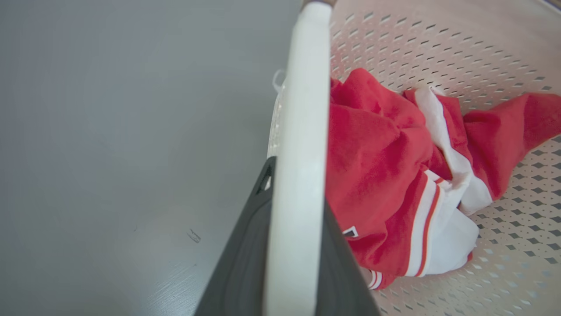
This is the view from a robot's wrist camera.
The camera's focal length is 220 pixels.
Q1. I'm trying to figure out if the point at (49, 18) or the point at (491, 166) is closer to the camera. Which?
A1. point at (491, 166)

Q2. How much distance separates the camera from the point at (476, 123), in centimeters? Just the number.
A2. 20.2

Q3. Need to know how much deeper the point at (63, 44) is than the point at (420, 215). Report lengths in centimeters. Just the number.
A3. 15.1

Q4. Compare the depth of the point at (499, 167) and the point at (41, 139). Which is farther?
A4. point at (41, 139)

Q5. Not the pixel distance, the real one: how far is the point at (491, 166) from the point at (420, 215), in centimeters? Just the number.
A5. 9.9

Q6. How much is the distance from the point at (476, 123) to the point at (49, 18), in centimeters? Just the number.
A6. 60.2

